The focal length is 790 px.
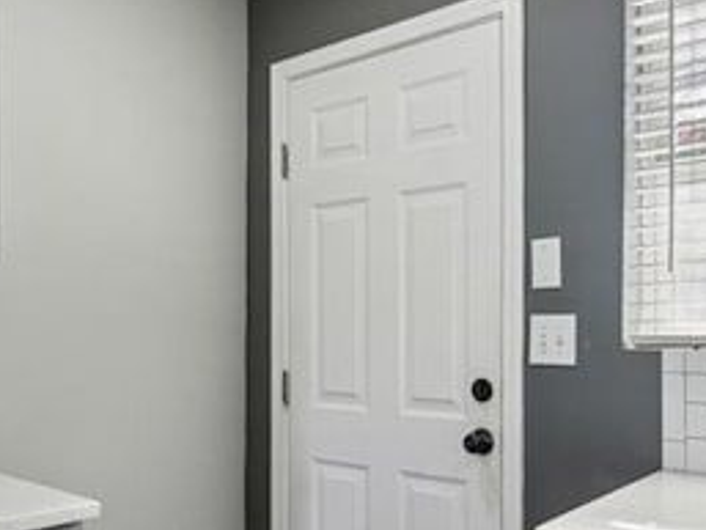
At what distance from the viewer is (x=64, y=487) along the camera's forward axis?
7.61 ft

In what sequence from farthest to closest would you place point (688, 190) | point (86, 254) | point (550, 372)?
point (86, 254), point (550, 372), point (688, 190)

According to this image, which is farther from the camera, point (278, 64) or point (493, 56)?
point (278, 64)

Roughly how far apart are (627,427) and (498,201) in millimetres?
695

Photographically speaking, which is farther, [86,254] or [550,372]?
[86,254]

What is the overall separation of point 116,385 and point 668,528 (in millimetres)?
1750

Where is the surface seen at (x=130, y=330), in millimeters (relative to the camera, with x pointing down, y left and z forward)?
(218, 687, 2525)

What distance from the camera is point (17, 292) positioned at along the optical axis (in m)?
2.28

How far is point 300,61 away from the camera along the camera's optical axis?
107 inches

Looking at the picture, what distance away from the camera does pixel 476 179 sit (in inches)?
87.1

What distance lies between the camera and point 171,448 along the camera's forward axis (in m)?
2.60

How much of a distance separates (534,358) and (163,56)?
5.10 feet

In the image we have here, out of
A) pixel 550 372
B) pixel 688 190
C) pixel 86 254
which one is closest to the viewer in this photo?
pixel 688 190

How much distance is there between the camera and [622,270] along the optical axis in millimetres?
1902

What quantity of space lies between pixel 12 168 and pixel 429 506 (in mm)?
1507

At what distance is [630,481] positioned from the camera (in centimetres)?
183

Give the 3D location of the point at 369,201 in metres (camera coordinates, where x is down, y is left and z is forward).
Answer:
(-0.18, -0.06, 2.47)

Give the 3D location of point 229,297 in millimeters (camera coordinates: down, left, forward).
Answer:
(128, 424, 2816)

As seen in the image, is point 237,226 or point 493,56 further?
point 237,226

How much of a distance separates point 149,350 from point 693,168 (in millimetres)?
1713

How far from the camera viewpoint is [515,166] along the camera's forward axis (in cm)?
213

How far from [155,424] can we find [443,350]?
3.23 feet

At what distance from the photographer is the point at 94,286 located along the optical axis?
245cm
